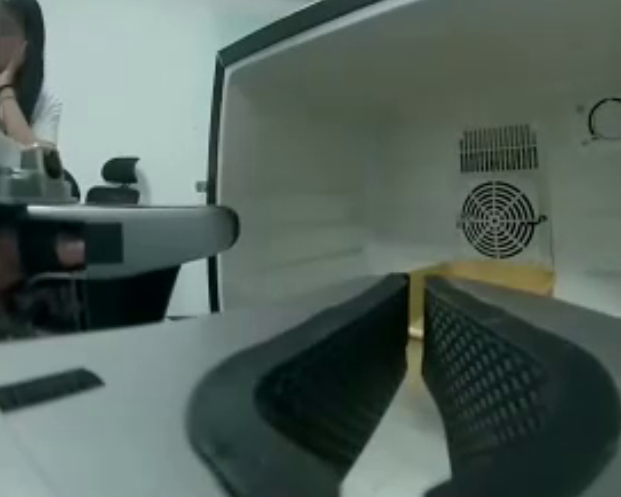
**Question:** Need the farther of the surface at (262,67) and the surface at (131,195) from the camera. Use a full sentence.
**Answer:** Comparing the surface at (262,67) with the surface at (131,195), the object at greater depth is the surface at (131,195).

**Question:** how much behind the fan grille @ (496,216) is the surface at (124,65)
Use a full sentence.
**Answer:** The surface at (124,65) sits deeper in the scene than the fan grille @ (496,216), by 1767 mm.

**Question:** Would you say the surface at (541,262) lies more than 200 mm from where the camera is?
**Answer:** yep

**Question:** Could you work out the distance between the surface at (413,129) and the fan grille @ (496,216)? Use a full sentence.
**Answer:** Taking depth into account, the surface at (413,129) and the fan grille @ (496,216) are 149 mm apart.

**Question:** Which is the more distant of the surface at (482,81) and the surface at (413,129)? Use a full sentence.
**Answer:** Checking the surface at (482,81) against the surface at (413,129), the farther from the camera turns out to be the surface at (413,129).

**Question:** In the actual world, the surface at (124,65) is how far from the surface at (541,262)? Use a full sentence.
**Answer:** The real-world distance between the surface at (124,65) and the surface at (541,262) is approximately 2603 mm.

